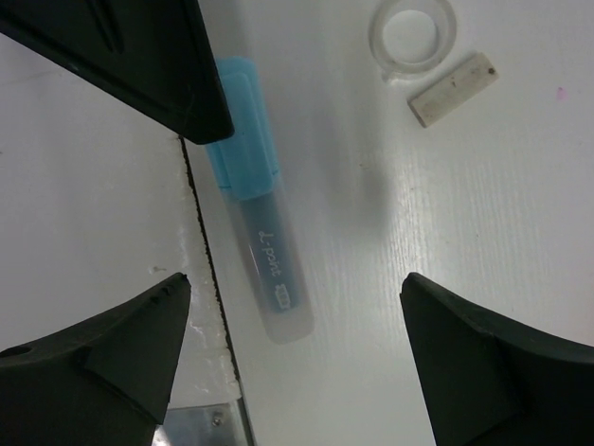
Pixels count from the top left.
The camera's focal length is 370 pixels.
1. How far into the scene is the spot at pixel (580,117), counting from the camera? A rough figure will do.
24 cm
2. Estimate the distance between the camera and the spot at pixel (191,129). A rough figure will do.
11 cm
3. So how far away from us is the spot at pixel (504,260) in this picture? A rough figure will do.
26 cm
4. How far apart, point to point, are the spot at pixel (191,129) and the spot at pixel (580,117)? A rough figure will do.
26 cm
